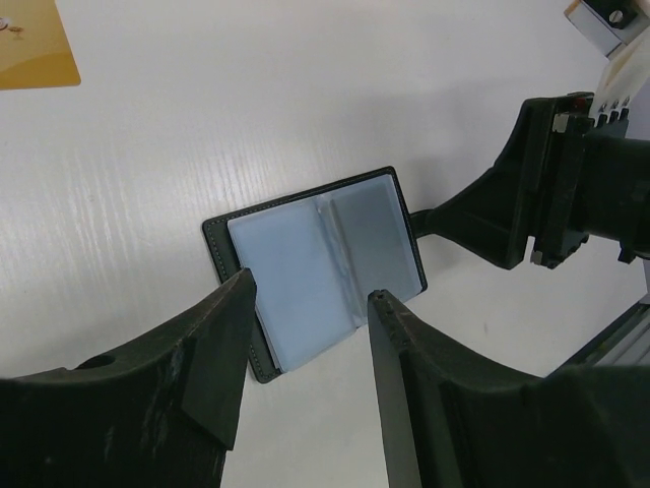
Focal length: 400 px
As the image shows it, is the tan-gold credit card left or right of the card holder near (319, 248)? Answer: Left.
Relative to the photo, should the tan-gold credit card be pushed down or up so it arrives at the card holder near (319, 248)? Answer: Down.
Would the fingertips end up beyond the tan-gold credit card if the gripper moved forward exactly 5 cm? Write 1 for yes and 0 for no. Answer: 0
